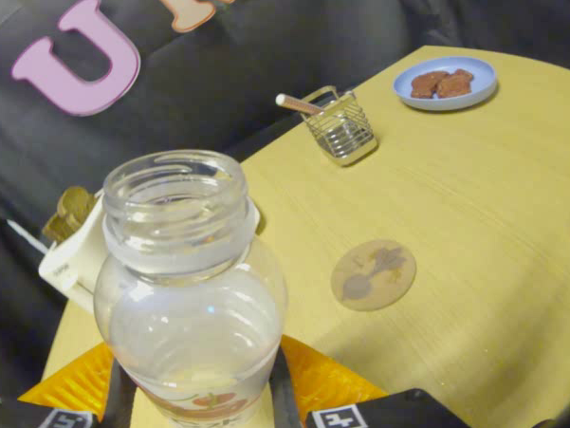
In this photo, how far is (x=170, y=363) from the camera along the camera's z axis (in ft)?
0.253

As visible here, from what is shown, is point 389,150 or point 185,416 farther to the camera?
point 389,150

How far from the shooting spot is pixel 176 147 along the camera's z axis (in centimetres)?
66.5

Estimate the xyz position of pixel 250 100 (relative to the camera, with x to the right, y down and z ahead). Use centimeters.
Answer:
(-6.5, -29.1, 65.1)

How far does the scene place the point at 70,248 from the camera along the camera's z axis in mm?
302

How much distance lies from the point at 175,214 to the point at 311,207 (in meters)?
0.305

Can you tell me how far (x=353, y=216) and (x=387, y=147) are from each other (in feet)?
0.450

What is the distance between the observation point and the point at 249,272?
0.089 metres

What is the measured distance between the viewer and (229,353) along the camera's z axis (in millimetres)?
82

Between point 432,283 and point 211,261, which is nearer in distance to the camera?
point 211,261

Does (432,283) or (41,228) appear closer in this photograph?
(432,283)

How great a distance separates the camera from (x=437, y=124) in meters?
0.376

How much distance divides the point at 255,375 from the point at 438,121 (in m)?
0.421

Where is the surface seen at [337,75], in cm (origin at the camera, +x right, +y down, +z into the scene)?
(14.2, -37.0, 66.7)

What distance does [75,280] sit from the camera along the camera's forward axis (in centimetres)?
31.2

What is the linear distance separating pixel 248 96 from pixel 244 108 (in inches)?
1.36

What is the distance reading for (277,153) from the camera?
521mm
